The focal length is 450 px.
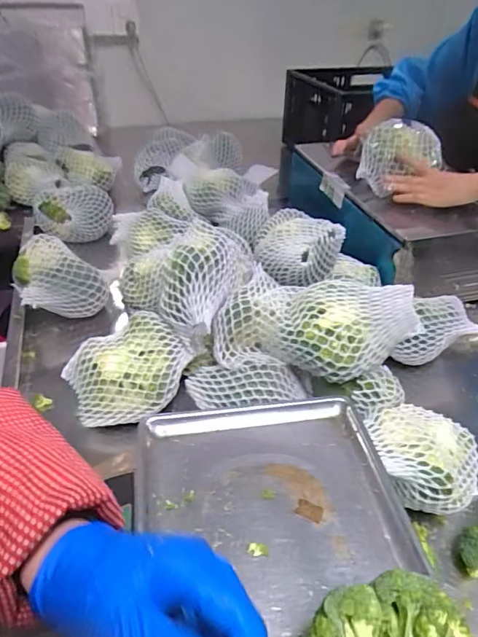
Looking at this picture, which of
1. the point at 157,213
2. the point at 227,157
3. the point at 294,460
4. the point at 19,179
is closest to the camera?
the point at 294,460

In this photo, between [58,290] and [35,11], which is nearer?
[58,290]

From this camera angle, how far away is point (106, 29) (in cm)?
149.3

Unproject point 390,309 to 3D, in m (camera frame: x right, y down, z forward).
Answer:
(0.183, -0.011, 0.547)

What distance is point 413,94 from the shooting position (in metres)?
1.10

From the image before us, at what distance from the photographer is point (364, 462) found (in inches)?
18.58

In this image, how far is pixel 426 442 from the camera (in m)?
0.49

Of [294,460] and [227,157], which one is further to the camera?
[227,157]

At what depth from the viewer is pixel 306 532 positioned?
1.362ft

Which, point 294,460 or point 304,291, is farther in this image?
point 304,291

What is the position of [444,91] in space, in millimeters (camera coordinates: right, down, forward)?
(495, -546, 1093)

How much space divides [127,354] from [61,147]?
792 millimetres

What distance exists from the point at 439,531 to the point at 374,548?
17.5cm

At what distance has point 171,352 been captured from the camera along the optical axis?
616mm

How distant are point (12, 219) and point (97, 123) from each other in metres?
0.68

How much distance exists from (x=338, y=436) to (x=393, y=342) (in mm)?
140

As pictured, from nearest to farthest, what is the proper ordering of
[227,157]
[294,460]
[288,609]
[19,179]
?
1. [288,609]
2. [294,460]
3. [19,179]
4. [227,157]

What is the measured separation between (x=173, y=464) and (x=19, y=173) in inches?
37.12

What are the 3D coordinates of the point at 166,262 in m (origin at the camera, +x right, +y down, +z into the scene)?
(-0.100, -0.077, 0.628)

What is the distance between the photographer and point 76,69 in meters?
1.40

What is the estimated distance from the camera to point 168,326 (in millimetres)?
626

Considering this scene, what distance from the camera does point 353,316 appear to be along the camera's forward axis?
554 mm

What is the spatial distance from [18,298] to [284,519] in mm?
584
